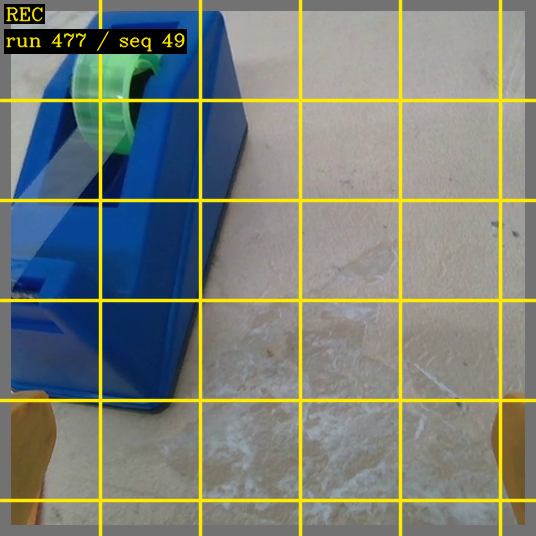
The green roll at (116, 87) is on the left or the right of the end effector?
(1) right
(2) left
2
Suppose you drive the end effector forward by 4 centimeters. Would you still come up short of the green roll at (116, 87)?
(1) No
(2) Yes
2
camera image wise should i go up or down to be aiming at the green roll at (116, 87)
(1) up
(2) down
1
